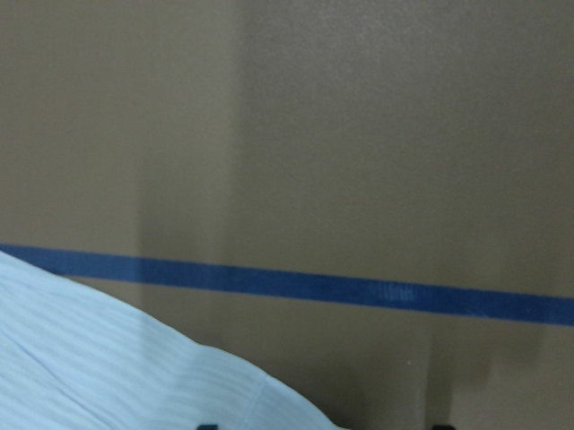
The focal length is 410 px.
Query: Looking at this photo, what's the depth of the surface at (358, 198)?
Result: 14.8 centimeters
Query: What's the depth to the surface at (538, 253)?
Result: 14.4 centimeters
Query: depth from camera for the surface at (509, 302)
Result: 14.7 centimeters
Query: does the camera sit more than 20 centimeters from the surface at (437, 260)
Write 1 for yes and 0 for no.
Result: 0
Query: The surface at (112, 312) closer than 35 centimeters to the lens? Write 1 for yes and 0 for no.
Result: 1
